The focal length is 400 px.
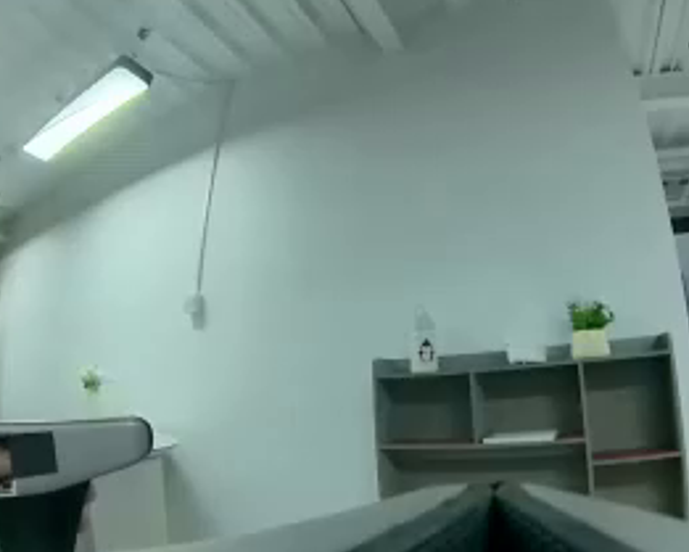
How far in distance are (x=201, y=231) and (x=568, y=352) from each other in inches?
66.98

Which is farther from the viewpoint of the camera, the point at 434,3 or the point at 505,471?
the point at 434,3

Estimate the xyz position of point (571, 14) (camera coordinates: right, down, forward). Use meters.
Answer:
(0.831, -1.098, 1.276)

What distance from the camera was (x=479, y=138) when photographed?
1.33 m

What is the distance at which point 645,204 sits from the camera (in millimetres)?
971

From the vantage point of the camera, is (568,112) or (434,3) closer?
(568,112)

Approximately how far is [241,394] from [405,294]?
79.4cm

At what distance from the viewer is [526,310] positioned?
110.0 centimetres

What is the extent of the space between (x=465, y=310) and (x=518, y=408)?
346 mm

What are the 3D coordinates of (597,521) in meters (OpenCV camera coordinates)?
(0.052, 0.056, 0.067)

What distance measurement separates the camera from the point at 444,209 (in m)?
1.33

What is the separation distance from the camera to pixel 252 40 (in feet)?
6.53

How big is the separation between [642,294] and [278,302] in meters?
1.30

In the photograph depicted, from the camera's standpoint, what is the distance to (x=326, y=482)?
1333mm

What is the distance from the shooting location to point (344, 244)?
1.52 m

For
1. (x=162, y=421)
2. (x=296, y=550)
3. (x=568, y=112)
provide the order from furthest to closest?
(x=162, y=421) > (x=568, y=112) > (x=296, y=550)

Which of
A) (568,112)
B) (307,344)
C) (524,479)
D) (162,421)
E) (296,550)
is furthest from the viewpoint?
(162,421)

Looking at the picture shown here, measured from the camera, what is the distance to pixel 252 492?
1.50 metres

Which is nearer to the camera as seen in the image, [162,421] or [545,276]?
[545,276]

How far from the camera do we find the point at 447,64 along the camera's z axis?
1.50 m

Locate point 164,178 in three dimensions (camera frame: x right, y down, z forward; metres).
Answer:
(-1.023, -0.537, 2.306)

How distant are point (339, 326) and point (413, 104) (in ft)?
2.97

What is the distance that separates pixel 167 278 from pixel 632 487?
7.000 ft
